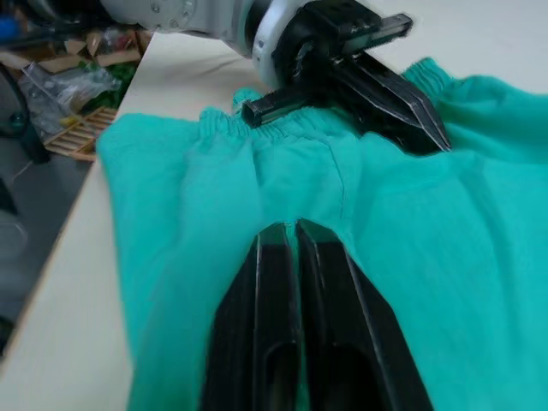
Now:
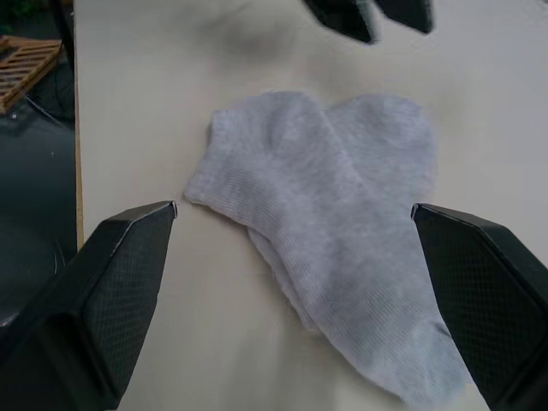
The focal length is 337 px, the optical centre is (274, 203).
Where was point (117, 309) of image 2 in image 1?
on the gripper
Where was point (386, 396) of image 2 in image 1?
out of view
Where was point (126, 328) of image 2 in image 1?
on the gripper
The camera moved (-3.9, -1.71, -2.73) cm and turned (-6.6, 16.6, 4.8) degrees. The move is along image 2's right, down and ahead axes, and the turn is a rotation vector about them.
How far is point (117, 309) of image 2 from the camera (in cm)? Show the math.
Same point in image 1: it moves with the camera, so can't triangulate
Estimated depth ≈ 6.4 cm
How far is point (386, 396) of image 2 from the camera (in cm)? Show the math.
Same point in image 1: out of view, so can't triangulate
Estimated depth ≈ 13.0 cm
